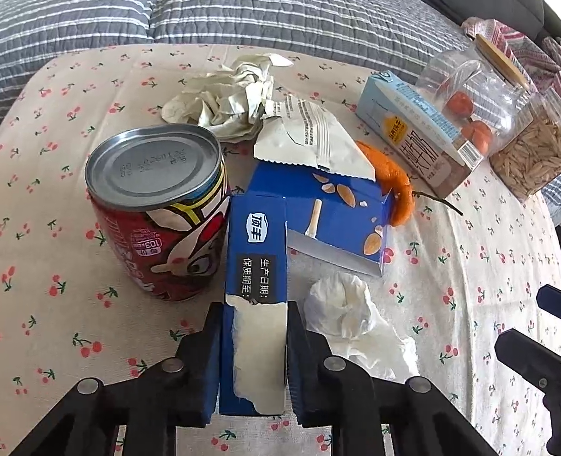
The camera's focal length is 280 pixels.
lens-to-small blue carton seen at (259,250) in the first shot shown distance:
4.3 inches
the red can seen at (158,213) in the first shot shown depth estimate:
3.3 inches
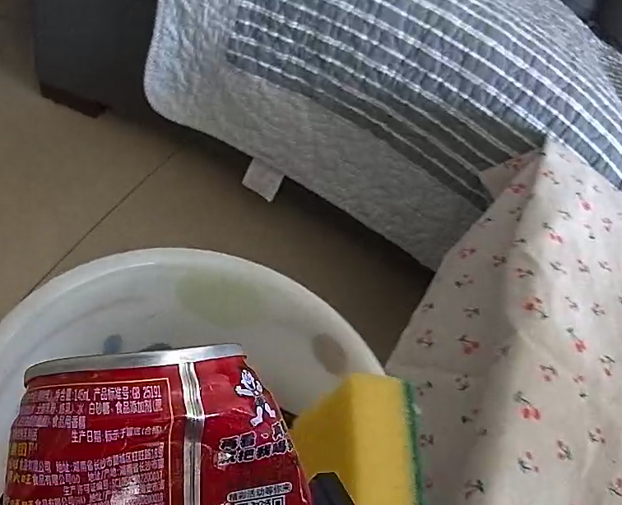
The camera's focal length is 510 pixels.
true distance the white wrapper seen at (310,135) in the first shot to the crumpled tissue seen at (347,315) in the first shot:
4.3 inches
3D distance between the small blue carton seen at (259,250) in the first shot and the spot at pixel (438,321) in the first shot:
6.0 inches
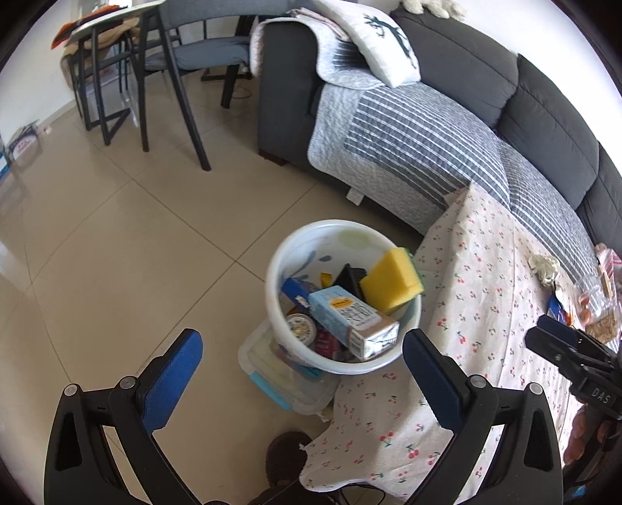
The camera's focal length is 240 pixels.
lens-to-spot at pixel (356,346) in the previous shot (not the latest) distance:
8.9 inches
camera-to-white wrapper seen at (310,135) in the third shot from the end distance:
6.8 inches
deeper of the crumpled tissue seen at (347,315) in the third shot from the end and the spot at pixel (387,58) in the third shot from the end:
The spot at pixel (387,58) in the third shot from the end
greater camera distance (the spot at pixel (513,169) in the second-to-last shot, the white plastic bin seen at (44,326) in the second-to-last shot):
The spot at pixel (513,169) in the second-to-last shot
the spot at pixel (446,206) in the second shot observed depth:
21.7 inches
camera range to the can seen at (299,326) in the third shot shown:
12.2 inches
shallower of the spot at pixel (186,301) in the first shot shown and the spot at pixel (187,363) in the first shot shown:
The spot at pixel (187,363) in the first shot shown
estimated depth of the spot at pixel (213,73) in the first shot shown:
7.3 inches
